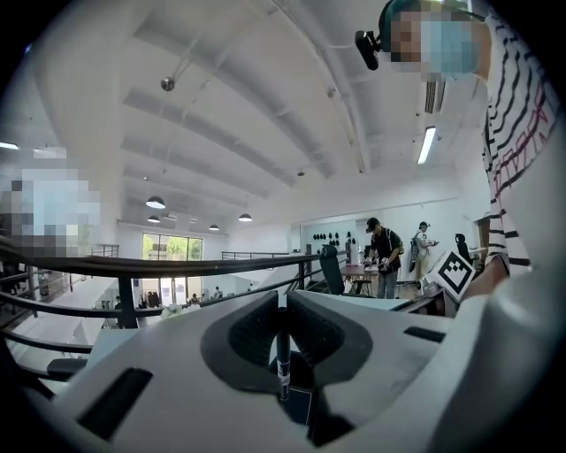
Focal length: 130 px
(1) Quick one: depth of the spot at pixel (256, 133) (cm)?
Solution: Around 291.6 cm
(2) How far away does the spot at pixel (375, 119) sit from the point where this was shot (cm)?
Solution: Around 206.6 cm
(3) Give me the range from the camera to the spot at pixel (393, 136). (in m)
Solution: Around 2.408 m
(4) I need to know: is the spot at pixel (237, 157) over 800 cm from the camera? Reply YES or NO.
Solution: NO
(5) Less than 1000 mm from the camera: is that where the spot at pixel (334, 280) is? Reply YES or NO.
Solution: NO
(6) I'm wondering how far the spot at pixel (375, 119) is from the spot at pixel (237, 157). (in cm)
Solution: Around 379.9 cm
